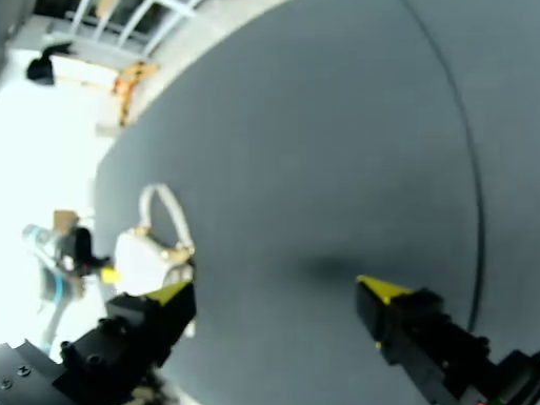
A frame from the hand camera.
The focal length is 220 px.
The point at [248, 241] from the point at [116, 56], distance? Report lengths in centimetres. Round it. 375
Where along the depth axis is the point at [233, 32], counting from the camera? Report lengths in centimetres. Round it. 28
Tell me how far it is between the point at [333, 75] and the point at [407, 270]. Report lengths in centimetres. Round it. 19
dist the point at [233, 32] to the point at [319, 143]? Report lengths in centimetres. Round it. 26
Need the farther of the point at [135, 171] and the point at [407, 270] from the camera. point at [135, 171]
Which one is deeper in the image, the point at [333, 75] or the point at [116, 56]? point at [116, 56]
